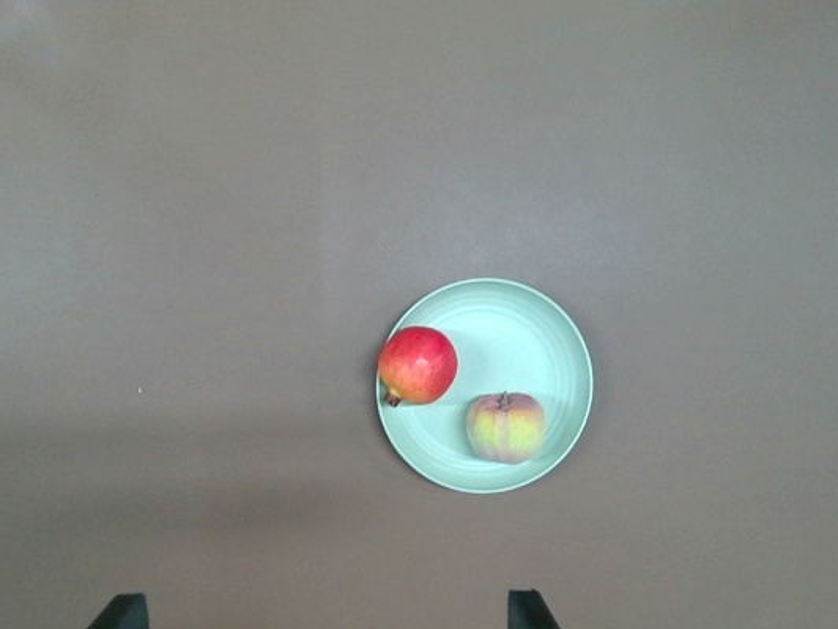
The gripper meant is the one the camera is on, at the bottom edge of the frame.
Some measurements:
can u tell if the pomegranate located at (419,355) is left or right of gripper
right

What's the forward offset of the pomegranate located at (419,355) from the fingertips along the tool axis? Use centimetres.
42.9

